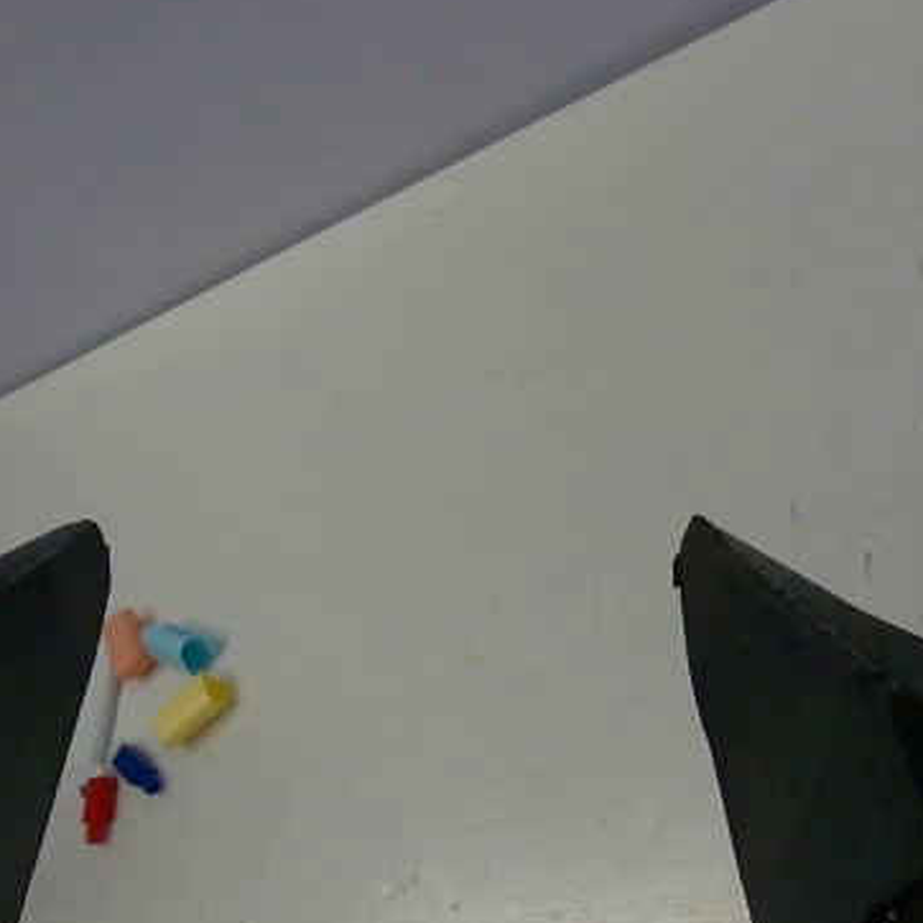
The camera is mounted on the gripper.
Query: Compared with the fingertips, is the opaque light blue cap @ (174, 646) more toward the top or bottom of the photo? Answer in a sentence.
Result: The opaque light blue cap @ (174, 646) is nearer the bottom of the photo than the fingertips.
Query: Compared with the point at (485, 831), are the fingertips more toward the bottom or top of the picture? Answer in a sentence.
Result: The fingertips are nearer the top of the picture than the point at (485, 831).
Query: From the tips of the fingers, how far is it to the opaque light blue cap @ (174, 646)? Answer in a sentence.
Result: The gap between the jaw tips and the opaque light blue cap @ (174, 646) is about 17.0 inches.
